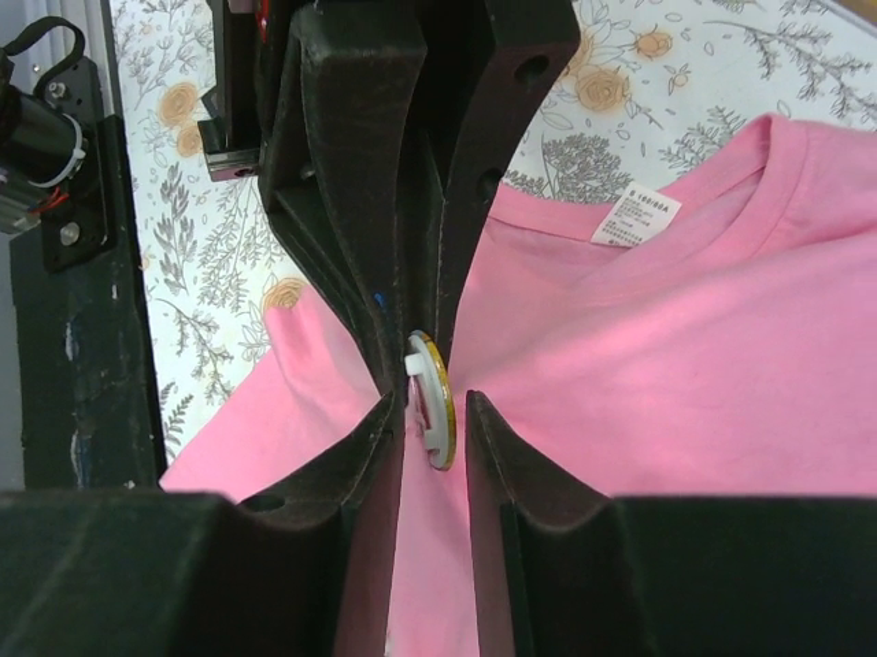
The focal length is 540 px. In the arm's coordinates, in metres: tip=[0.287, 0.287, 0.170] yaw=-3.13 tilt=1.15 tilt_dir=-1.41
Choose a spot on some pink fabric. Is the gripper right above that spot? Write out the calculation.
Pink fabric: pixel (702, 359)
Spot straight below the gripper: (439, 405)
Error right in the image ≈ 0.090 m
Error up in the image ≈ 0.037 m
Image right, in the arm's axes = (cos(yaw), sin(yaw)) = (cos(-3.13), sin(-3.13)) = (-1.000, -0.012)
Image up, in the arm's axes = (-sin(yaw), cos(yaw)) = (0.012, -1.000)
Move = error right × image right + error up × image up = 0.090 × (-1.000, -0.012) + 0.037 × (0.012, -1.000) = (-0.090, -0.038) m
New position = tip + move = (0.287, 0.287) + (-0.090, -0.038) = (0.197, 0.249) m
Length of the move = √((-0.090)² + (-0.038)²) = 0.098 m
Lined up (within 0.02 m)? 0.098 ≥ 0.02, so no
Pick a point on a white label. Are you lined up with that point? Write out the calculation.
White label: pixel (644, 211)
Spot straight below the gripper: (439, 405)
Error right in the image ≈ 0.070 m
Error up in the image ≈ 0.120 m
Image right, in the arm's axes = (cos(yaw), sin(yaw)) = (cos(-3.13), sin(-3.13)) = (-1.000, -0.012)
Image up, in the arm's axes = (-sin(yaw), cos(yaw)) = (0.012, -1.000)
Move = error right × image right + error up × image up = 0.070 × (-1.000, -0.012) + 0.120 × (0.012, -1.000) = (-0.069, -0.121) m
New position = tip + move = (0.287, 0.287) + (-0.069, -0.121) = (0.218, 0.166) m
Length of the move = √((-0.069)² + (-0.121)²) = 0.139 m
Lined up (within 0.02 m)? 0.139 ≥ 0.02, so no
